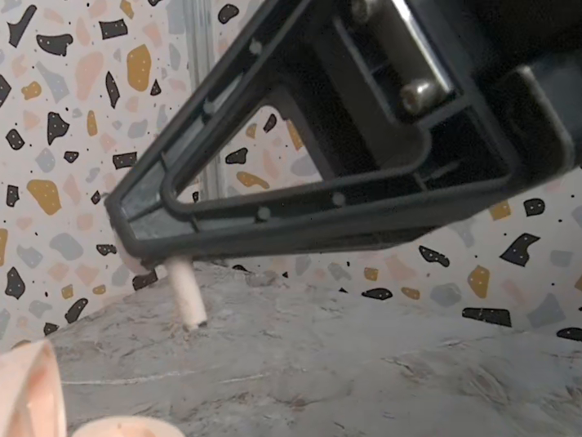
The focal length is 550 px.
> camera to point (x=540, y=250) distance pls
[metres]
0.804 m
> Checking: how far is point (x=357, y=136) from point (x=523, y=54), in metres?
0.044 m
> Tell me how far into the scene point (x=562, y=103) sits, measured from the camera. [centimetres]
11.9 cm
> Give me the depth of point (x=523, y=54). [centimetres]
12.6 cm
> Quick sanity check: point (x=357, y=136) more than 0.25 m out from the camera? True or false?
false
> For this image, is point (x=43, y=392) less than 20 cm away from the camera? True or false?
true
